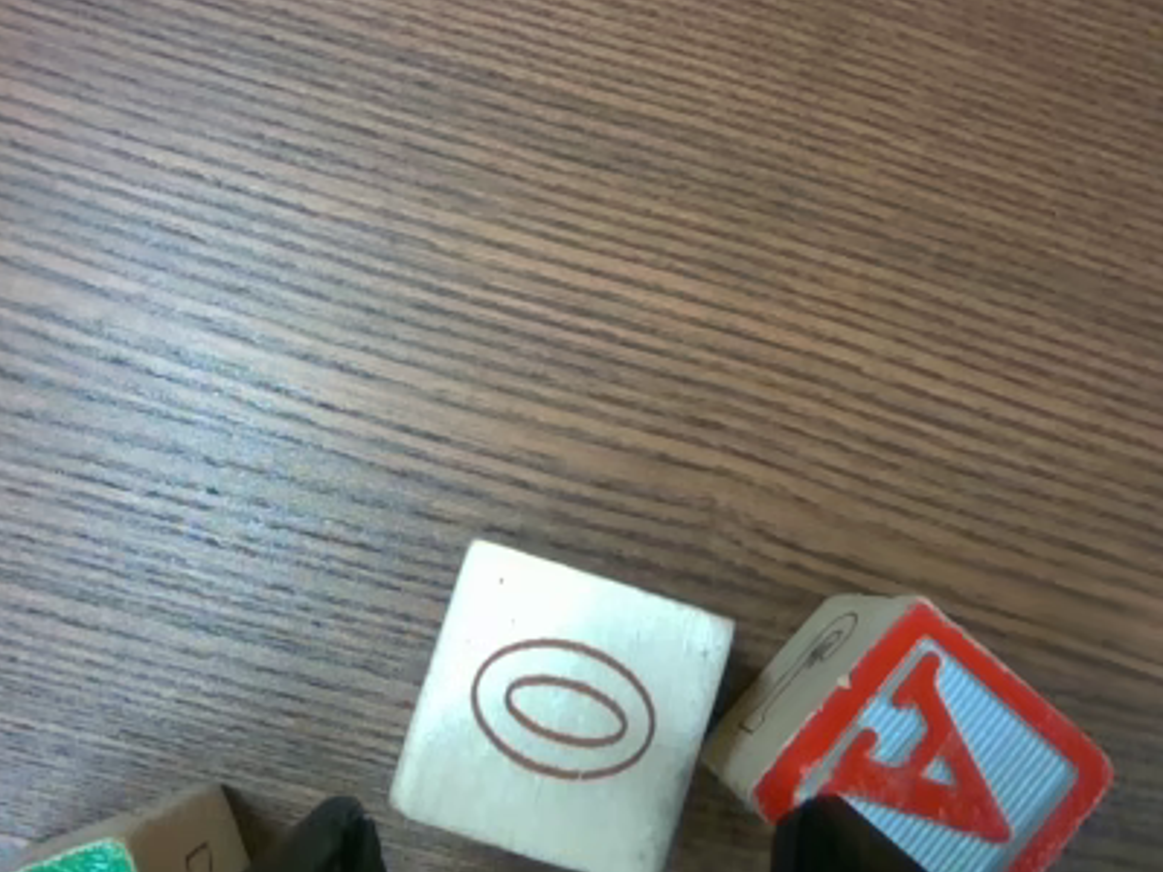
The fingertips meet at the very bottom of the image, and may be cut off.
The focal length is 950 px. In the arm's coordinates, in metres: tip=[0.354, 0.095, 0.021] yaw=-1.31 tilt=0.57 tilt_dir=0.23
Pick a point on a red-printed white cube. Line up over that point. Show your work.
Red-printed white cube: at (891, 719)
Going straight down, the gripper lands at: (581, 842)
Error right in the image ≈ 0.032 m
Error up in the image ≈ 0.013 m
Image right, in the arm's axes = (cos(yaw), sin(yaw)) = (cos(-1.31), sin(-1.31)) = (0.258, -0.966)
Image up, in the arm's axes = (-sin(yaw), cos(yaw)) = (0.966, 0.258)
Move = error right × image right + error up × image up = 0.032 × (0.258, -0.966) + 0.013 × (0.966, 0.258) = (0.021, -0.028) m
Goal = tip + move = (0.354, 0.095) + (0.021, -0.028) = (0.375, 0.067) m
Distance to move = √(0.021² + (-0.028)²) = 0.035 m
Lined up before moving (within 0.02 m)? 0.035 ≥ 0.02, so no
